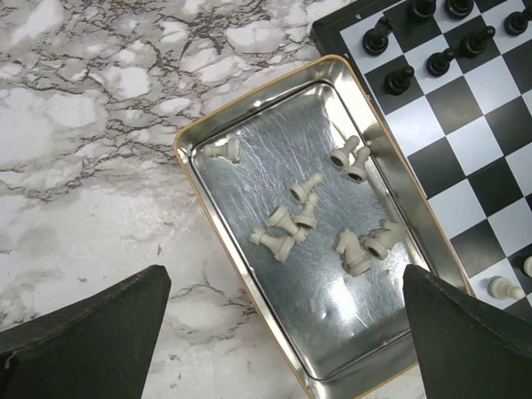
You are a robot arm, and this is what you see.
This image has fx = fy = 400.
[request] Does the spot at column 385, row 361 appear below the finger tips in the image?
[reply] Yes.
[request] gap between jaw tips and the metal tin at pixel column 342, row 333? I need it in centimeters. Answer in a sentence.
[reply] The metal tin at pixel column 342, row 333 is located 14.8 centimeters from the end effector's fingertips.
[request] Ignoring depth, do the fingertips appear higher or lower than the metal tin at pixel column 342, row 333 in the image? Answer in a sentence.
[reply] The fingertips are higher in the image.
